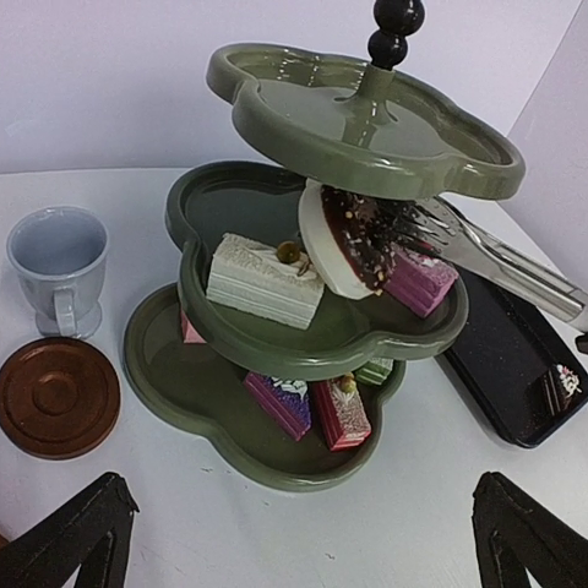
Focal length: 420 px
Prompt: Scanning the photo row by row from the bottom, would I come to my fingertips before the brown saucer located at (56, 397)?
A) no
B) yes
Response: B) yes

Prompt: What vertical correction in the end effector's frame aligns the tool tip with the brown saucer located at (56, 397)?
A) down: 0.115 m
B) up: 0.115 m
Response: A) down: 0.115 m

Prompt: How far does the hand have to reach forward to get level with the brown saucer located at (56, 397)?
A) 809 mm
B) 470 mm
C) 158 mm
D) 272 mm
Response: C) 158 mm

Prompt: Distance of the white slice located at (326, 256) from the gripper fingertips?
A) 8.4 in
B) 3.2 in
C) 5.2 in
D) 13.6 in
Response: C) 5.2 in

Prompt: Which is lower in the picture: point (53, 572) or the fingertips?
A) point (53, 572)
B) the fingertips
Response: A) point (53, 572)

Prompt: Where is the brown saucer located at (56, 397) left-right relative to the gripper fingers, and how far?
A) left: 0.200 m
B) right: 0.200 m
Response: A) left: 0.200 m

